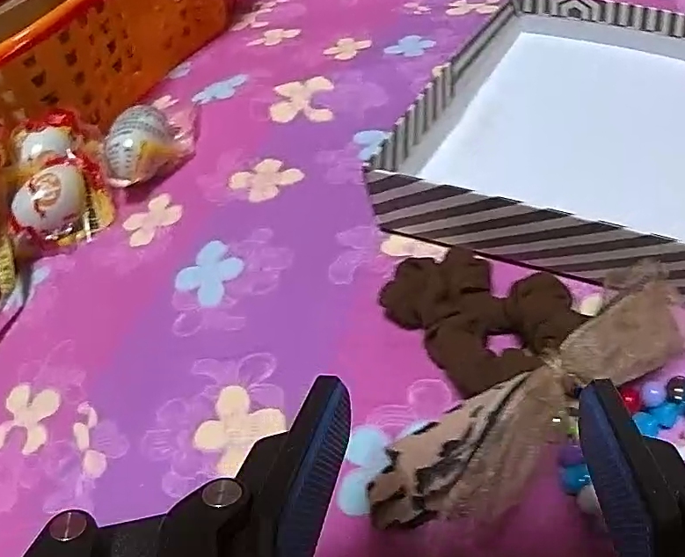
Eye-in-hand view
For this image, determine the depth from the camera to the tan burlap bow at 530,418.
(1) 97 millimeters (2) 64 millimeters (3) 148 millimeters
3
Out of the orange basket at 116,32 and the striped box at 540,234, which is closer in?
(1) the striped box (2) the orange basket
1
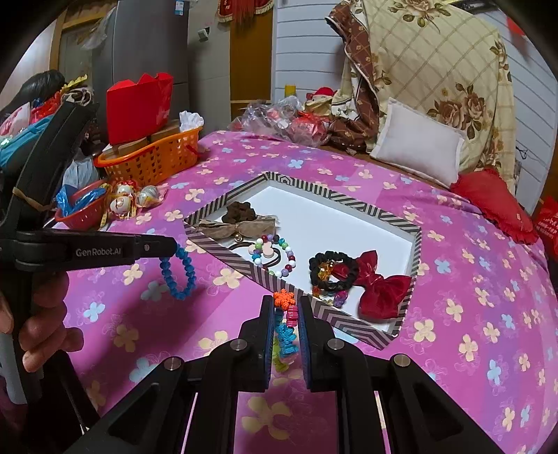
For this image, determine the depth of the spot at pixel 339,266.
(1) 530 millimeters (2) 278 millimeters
2
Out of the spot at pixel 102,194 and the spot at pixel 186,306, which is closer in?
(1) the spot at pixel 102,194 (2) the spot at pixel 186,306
2
